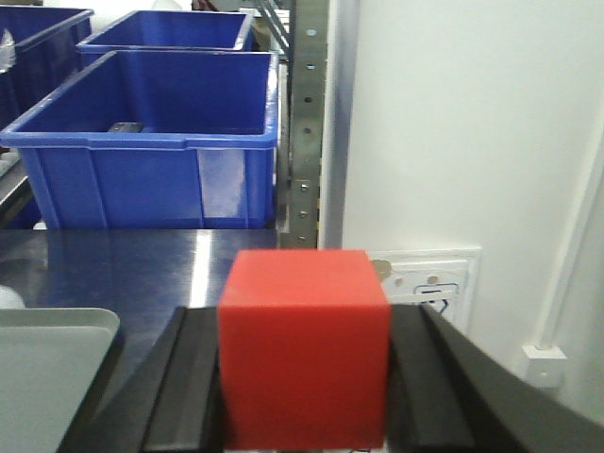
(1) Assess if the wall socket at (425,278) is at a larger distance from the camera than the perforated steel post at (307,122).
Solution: yes
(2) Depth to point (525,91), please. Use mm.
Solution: 738 mm
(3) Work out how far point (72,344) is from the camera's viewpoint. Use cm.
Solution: 41.8 cm
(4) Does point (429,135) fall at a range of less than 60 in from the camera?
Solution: yes
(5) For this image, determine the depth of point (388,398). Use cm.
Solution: 9.2 cm
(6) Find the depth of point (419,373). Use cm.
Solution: 8.3 cm
